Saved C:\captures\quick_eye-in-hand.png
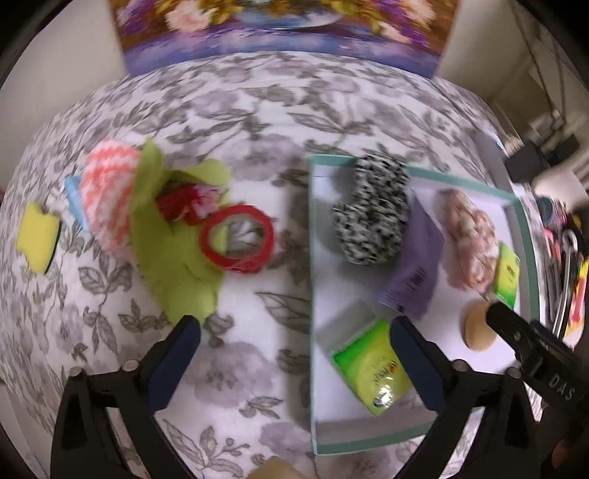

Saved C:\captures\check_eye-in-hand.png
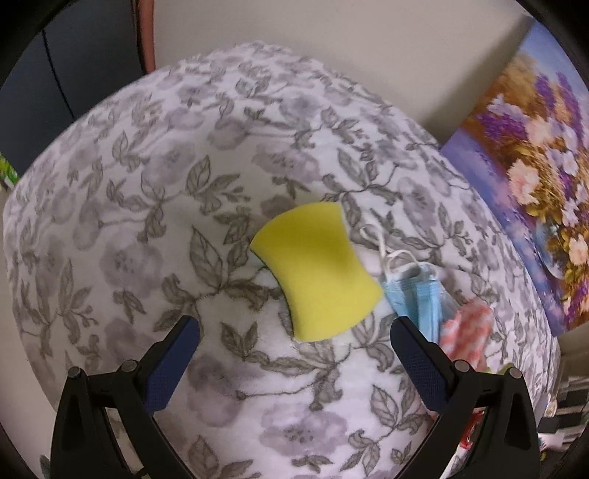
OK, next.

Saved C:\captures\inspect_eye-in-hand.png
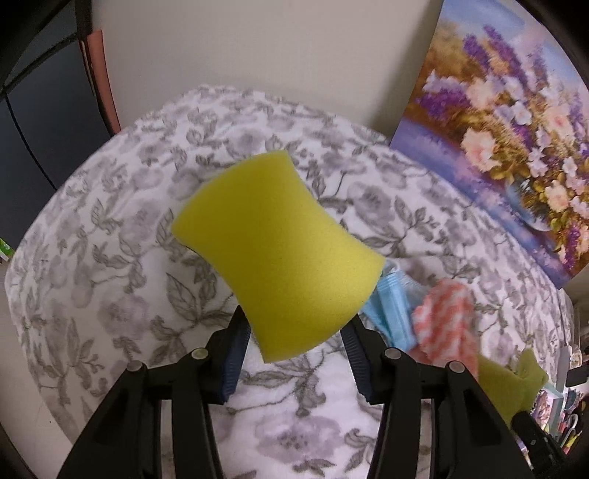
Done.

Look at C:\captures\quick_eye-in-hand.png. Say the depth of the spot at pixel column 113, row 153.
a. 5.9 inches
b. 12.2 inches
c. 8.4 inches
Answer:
a
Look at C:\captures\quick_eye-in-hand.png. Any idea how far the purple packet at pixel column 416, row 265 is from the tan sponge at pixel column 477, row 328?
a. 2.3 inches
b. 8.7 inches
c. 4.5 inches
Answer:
c
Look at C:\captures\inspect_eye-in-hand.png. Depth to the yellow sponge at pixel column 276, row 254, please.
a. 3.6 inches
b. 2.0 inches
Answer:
a
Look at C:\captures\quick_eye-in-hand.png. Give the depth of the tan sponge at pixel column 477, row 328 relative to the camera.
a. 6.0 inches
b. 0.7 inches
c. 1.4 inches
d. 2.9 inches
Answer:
a
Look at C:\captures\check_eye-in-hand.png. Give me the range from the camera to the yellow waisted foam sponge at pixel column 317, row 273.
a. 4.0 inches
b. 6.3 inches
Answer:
b
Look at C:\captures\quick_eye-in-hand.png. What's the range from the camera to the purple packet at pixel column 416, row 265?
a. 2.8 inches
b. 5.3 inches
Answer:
b
